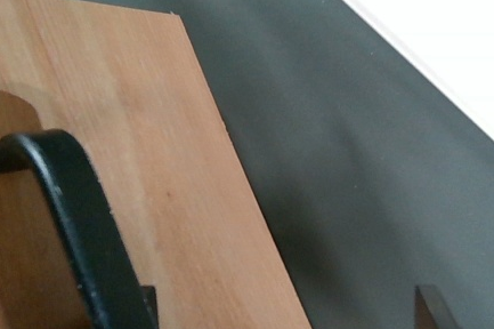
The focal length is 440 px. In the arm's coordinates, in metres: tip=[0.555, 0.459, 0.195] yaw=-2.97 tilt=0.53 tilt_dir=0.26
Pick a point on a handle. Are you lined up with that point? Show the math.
Handle: pixel (80, 222)
Spot straight below the gripper: (439, 167)
Error right in the image: about -0.016 m
Error up in the image: about 0.043 m, ignoring height (the point only appears below the landing spot because of the viewpoint)
Image right, in the arm's axes = (cos(yaw), sin(yaw)) = (cos(-2.97), sin(-2.97)) = (-0.985, -0.171)
Image up, in the arm's axes = (-sin(yaw), cos(yaw)) = (0.171, -0.985)
Move = error right * image right + error up * image up = -0.016 * (-0.985, -0.171) + 0.043 * (0.171, -0.985) = (0.023, -0.040) m
New position = tip + move = (0.555, 0.459) + (0.023, -0.040) = (0.578, 0.419) m
Distance to move = sqrt(0.023^2 + (-0.040)^2) = 0.046 m
Lined up (within 0.02 m)? 0.046 >= 0.02, so no
